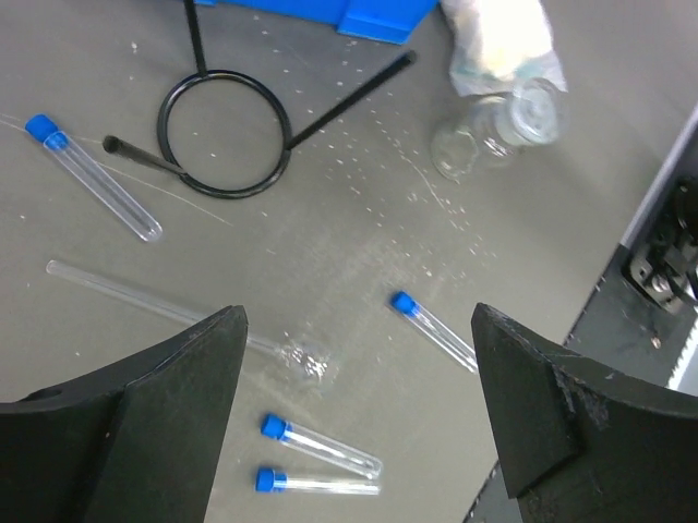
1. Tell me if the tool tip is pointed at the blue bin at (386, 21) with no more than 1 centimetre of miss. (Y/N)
N
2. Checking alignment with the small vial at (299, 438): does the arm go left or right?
left
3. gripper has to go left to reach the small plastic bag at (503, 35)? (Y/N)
N
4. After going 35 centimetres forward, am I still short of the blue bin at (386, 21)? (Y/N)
N
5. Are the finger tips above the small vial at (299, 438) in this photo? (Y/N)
Y
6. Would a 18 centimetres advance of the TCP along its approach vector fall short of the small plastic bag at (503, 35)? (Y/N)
Y
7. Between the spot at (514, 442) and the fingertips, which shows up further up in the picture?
the fingertips
